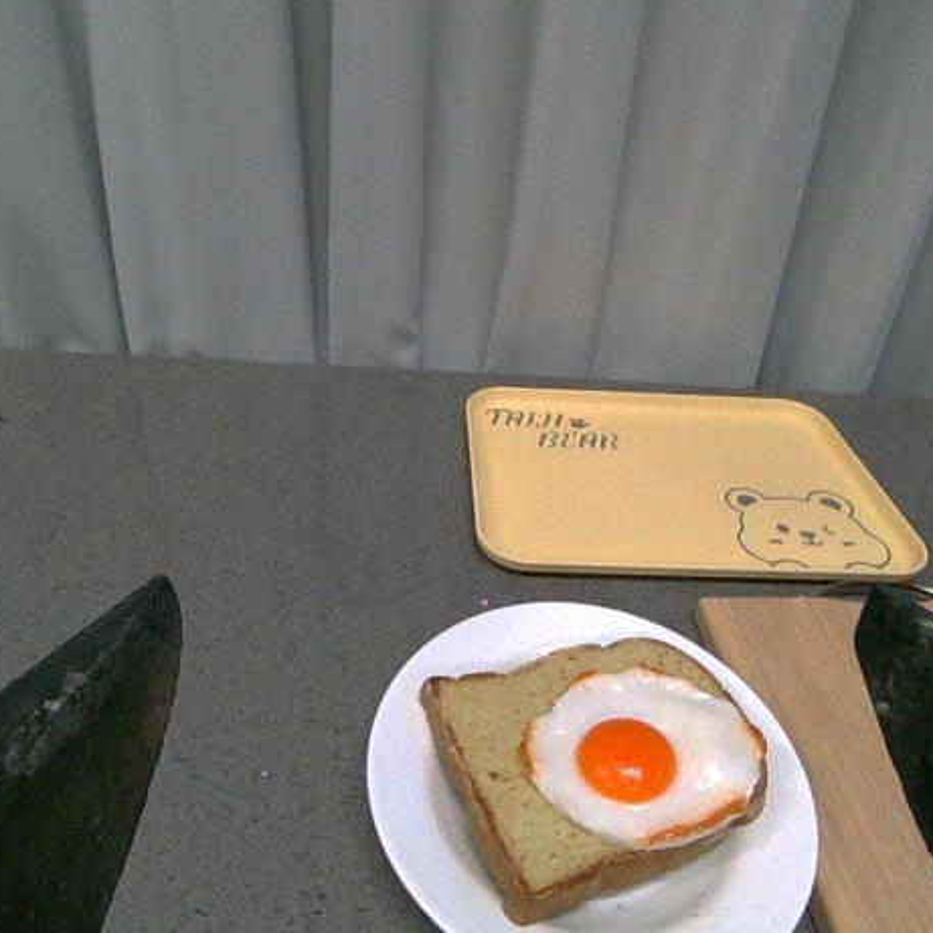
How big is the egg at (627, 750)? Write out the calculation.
Physical size ≈ 8.8 cm
Edge pixels: (549, 711), (745, 809)
Size in pixels = √((745 - 549)² + (809 - 711)²) = 219 px
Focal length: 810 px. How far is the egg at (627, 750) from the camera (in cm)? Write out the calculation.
Depth = focal length · physical size / size in pixels = 810 · 8.8 / 219 = 32.5 cm
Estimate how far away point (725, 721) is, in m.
0.342
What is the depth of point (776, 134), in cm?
62.0
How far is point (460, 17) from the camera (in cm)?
58.7
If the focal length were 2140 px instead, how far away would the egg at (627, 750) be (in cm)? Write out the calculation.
Depth = focal length · physical size / size in pixels = 2140 · 8.8 / 219 = 86.0 cm
